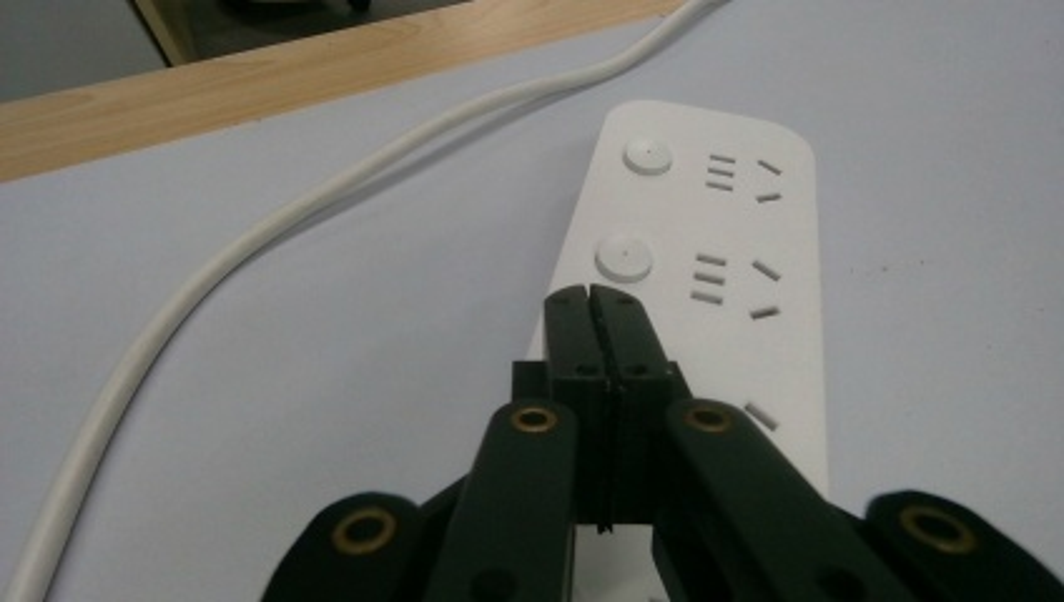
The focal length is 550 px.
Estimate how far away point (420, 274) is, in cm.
17.7
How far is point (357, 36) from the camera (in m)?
0.300
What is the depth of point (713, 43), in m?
0.264
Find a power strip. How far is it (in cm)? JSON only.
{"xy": [693, 229], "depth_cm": 14.9}
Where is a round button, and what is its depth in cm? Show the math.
Pixel: (623, 254)
Opposite edges: (595, 258), (651, 258)
Span in the image = 651 - 595 = 56 px
Actual span ≈ 1.4 cm
Depth = focal length * actual span / span in the image = 550 * 1.4 / 56 = 13.8 cm
